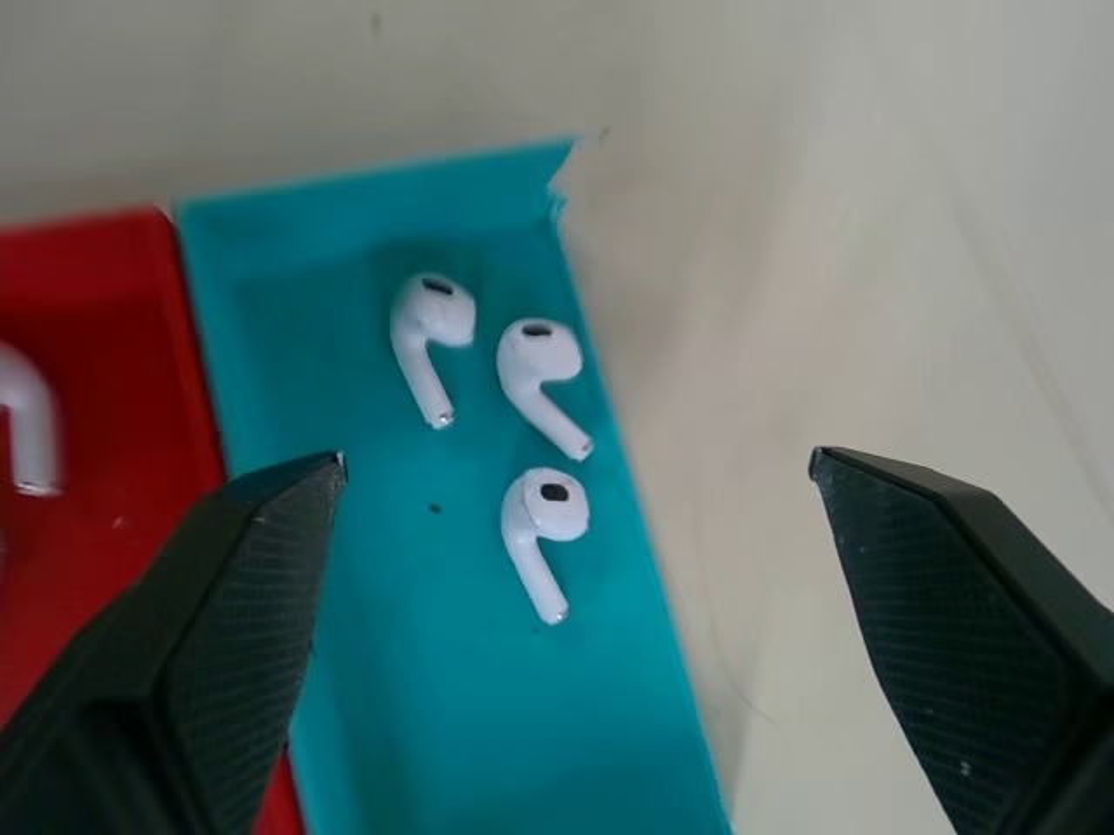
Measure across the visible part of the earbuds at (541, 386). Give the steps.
Real size ≈ 2.9 cm
Endpoints: (534, 319), (548, 438)
Apparent size = √((548 - 534)² + (438 - 319)²) = 120 px
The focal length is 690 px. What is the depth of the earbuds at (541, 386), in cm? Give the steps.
Distance = focal length · real size / apparent size = 690 · 2.9 / 120 = 16.7 cm
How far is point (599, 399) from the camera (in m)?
0.174
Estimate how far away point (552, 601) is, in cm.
15.6
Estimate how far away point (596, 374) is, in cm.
17.5
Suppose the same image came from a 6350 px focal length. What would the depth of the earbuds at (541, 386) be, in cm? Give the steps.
Distance = focal length · real size / apparent size = 6350 · 2.9 / 120 = 153.5 cm
